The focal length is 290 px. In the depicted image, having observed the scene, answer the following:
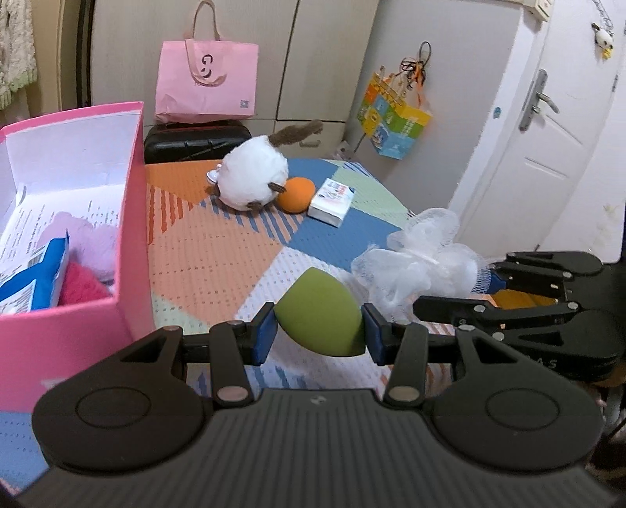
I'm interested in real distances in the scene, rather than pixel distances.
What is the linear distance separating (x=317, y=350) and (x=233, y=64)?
901 mm

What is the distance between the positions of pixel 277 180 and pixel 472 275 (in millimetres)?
212

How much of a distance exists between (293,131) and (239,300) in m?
0.178

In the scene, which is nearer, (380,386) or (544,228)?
(380,386)

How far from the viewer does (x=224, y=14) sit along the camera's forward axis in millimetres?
698

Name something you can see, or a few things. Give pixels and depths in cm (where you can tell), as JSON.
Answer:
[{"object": "open pink cardboard box", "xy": [128, 218]}, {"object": "orange egg-shaped sponge", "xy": [299, 188], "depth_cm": 32.8}, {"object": "patchwork-covered bench", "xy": [219, 249], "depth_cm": 27.2}, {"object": "green teardrop-shaped sponge", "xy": [319, 324], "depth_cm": 13.3}, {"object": "white tissue pack", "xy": [330, 202], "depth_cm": 33.6}]

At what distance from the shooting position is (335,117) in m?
1.192

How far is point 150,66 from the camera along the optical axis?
0.700 meters

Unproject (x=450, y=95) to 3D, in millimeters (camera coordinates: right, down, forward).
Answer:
(405, -440, 731)

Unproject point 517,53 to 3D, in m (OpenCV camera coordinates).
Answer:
(0.537, -0.502, 0.515)

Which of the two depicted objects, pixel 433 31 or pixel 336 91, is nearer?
pixel 433 31

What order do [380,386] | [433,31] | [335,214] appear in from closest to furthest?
[380,386] → [335,214] → [433,31]

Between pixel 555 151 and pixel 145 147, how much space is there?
144.3 cm

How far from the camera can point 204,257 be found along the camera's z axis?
0.259 meters

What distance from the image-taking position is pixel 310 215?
0.339 metres

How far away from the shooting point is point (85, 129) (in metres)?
0.237

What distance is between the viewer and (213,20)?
0.696m

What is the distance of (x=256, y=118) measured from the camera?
3.364 feet
